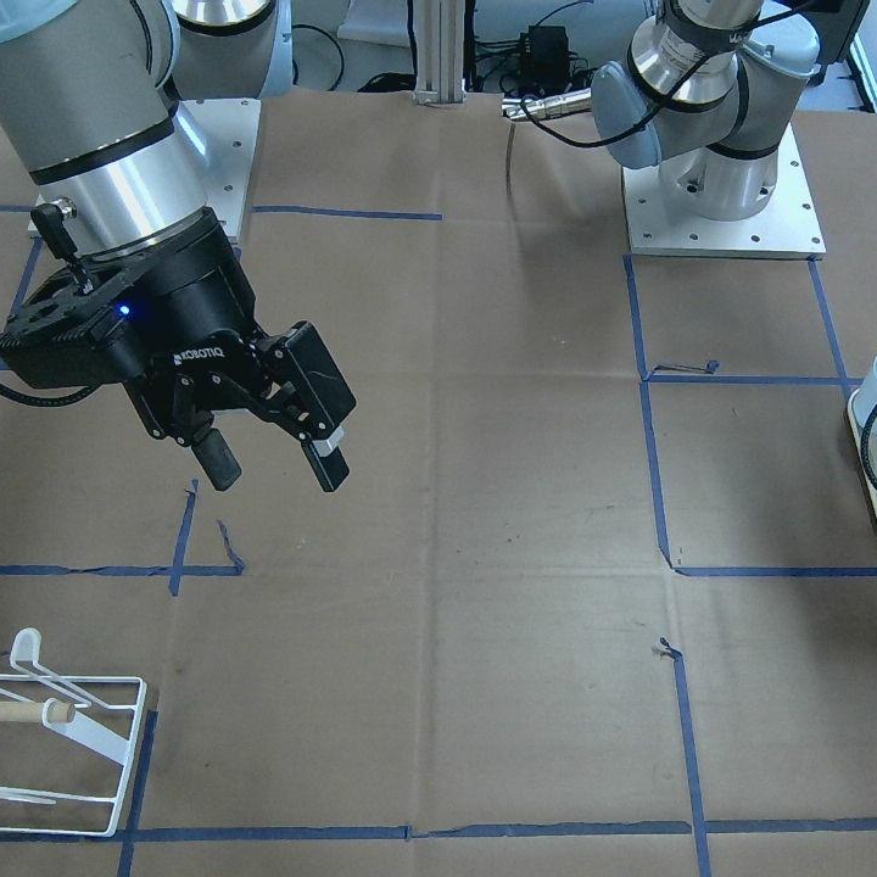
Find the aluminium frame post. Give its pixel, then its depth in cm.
(440, 23), 108.8 cm
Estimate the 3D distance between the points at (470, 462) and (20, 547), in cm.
45.9
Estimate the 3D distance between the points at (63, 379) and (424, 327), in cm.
60.6
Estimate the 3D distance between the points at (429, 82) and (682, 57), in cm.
44.0
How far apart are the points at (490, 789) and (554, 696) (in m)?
0.103
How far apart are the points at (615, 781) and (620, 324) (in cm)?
51.9
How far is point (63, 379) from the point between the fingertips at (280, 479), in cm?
16.1
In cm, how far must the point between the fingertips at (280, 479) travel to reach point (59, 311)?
18.1
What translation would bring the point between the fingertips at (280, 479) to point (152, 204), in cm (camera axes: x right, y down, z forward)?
-3.3, -14.3, -12.3
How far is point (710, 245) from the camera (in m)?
1.083
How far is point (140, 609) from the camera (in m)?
0.823
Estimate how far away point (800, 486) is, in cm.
92.7
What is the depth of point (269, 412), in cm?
48.8
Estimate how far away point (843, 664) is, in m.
0.830
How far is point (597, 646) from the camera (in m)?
0.826
